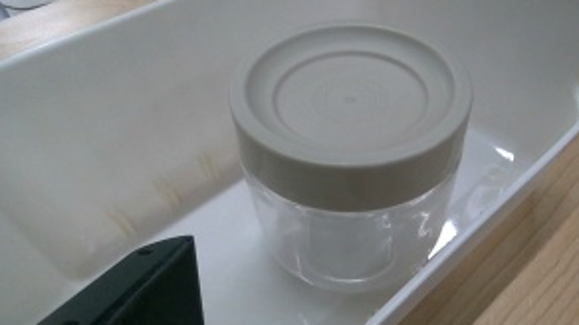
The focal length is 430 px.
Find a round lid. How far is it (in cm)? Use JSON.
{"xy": [351, 96], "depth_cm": 14.3}
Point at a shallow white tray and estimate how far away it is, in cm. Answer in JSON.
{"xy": [86, 155], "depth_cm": 17.7}
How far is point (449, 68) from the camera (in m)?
0.14
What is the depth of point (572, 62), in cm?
19.2
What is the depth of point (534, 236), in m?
0.21
